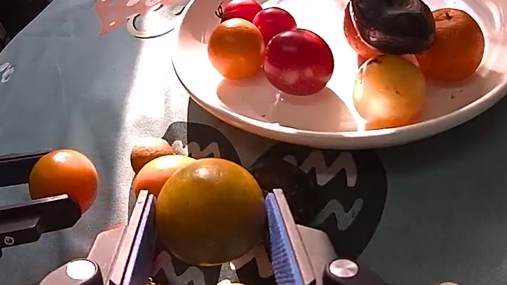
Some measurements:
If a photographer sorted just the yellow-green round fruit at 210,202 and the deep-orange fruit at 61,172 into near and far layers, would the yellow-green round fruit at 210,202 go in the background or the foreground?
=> the foreground
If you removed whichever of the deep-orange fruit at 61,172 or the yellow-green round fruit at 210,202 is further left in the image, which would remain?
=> the yellow-green round fruit
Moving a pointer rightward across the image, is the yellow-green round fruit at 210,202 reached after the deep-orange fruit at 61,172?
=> yes
